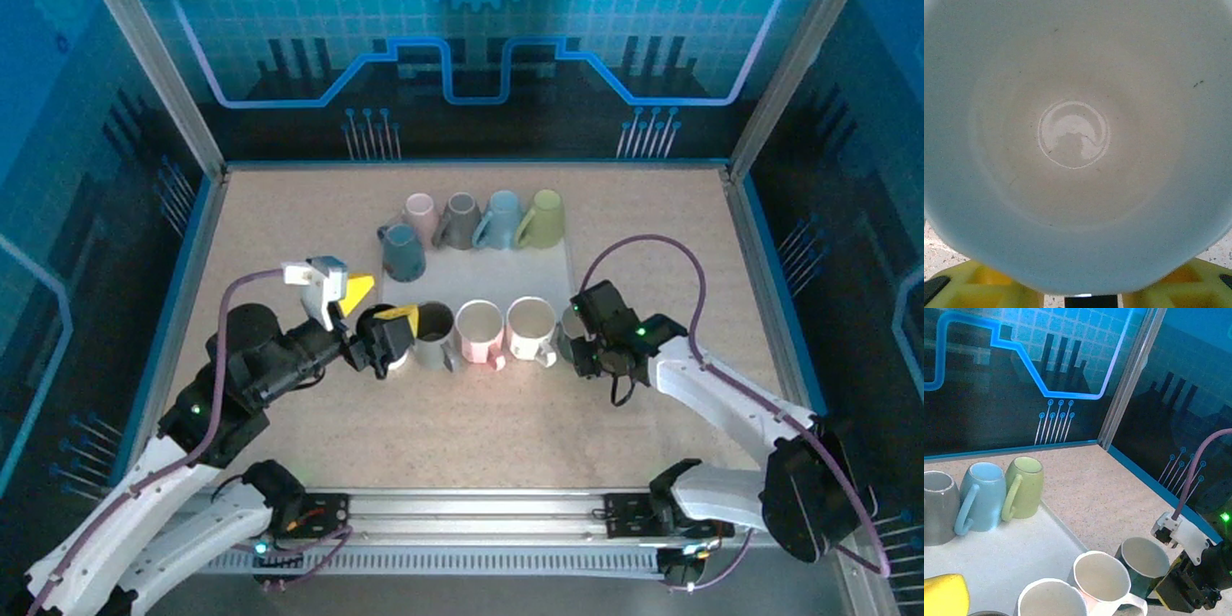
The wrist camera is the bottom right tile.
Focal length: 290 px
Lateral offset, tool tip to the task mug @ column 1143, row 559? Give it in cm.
5.5 cm right.
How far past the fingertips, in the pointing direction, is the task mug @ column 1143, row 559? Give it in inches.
About 11.8 in.
